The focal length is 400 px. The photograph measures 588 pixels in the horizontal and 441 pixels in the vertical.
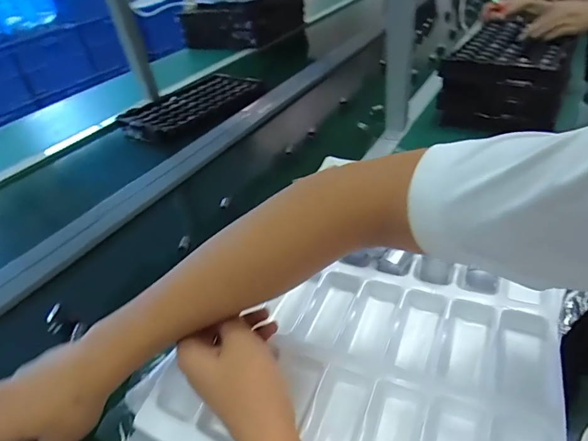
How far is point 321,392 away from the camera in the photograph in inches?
13.47

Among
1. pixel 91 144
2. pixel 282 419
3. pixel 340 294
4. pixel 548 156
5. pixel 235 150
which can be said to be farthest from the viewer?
pixel 235 150

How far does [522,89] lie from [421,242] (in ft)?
1.85

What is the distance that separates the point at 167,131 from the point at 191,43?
2.815 feet

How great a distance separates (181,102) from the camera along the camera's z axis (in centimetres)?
106.7

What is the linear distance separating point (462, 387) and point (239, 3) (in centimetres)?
143.3

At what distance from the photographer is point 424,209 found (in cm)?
25.9

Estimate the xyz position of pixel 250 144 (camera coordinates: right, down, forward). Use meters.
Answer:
(-0.145, -0.256, 1.351)

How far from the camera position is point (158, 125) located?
0.95m

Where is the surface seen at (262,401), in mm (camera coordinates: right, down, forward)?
(-22, 130, 283)

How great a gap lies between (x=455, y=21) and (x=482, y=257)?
1609mm

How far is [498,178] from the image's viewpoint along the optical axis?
9.51 inches

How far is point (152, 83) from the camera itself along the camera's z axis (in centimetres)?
111.1

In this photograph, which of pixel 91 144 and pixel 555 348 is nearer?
pixel 555 348

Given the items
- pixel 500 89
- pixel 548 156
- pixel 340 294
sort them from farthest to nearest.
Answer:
1. pixel 500 89
2. pixel 340 294
3. pixel 548 156

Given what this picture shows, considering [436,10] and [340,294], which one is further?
[436,10]

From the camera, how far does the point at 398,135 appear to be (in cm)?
78.1

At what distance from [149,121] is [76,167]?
285 mm

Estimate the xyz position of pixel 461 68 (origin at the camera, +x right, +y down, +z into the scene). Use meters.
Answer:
(0.304, -0.276, 0.718)

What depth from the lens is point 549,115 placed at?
70.9cm

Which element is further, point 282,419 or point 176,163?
point 176,163

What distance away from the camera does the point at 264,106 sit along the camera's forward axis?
1.03 meters

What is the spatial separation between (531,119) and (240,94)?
69.8 centimetres
